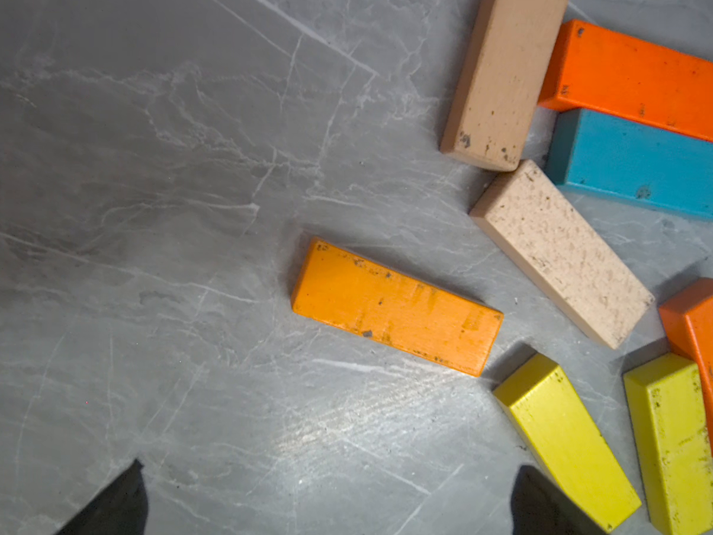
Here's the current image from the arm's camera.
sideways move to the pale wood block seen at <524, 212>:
right 3.1 inches
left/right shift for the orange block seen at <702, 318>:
right 6.7 inches
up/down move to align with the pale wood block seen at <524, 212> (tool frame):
up 1.3 inches
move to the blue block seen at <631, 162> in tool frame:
right 4.9 inches, then up 1.9 inches, then forward 4.1 inches
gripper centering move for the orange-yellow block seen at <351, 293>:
right 0.3 inches, then up 0.3 inches
